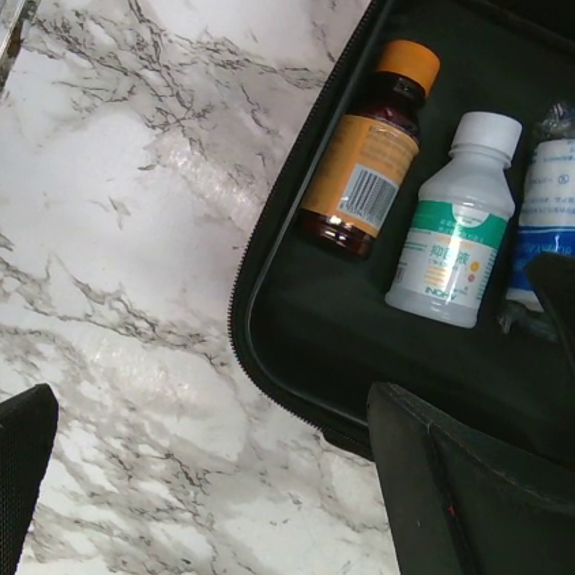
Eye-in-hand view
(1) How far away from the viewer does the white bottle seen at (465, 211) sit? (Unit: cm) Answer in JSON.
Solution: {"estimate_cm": 24.8}
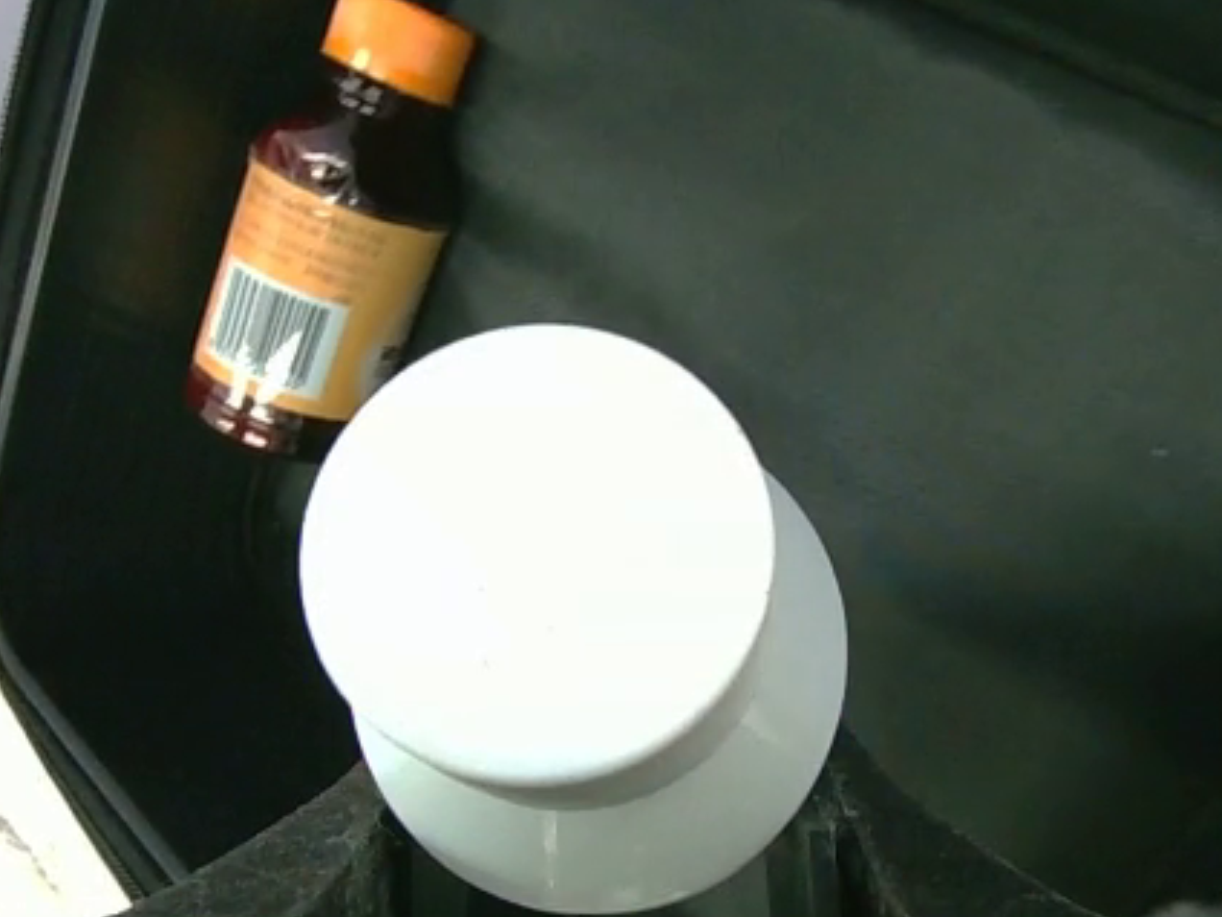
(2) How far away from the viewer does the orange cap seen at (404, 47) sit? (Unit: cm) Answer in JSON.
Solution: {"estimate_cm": 23.2}
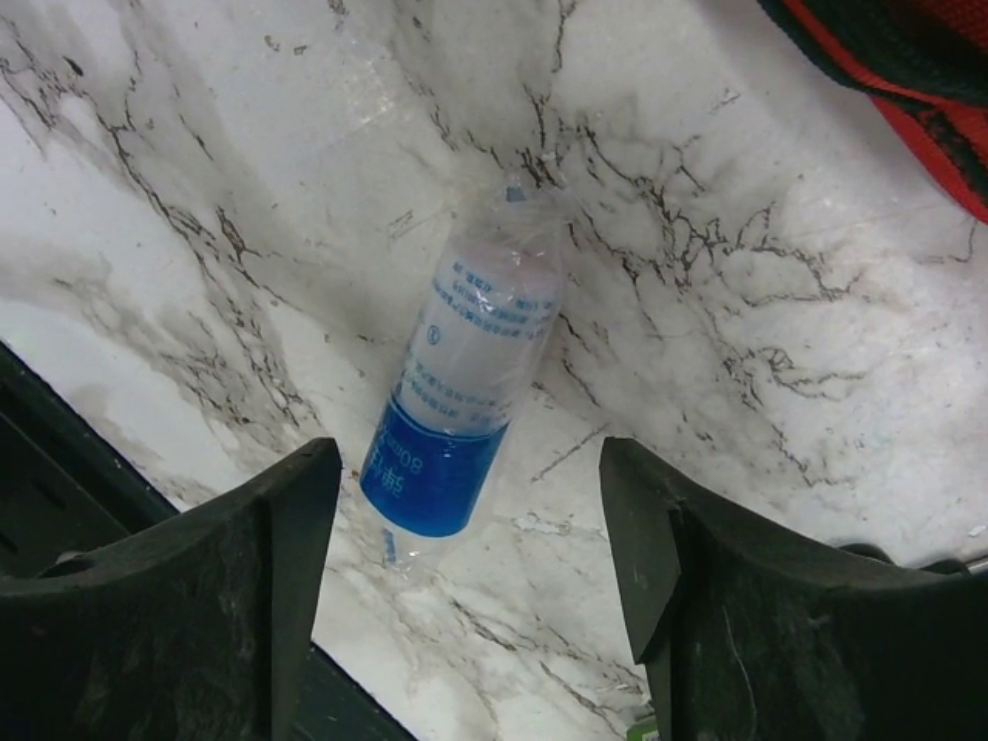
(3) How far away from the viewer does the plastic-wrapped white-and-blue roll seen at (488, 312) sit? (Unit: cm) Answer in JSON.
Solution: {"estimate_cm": 13.7}
